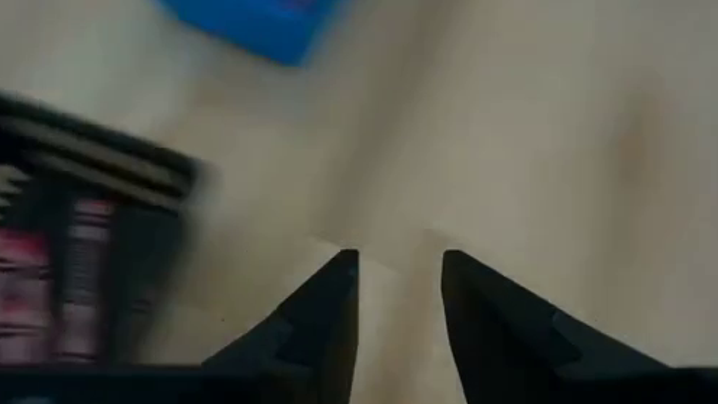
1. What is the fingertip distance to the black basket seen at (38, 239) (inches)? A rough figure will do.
about 7 inches
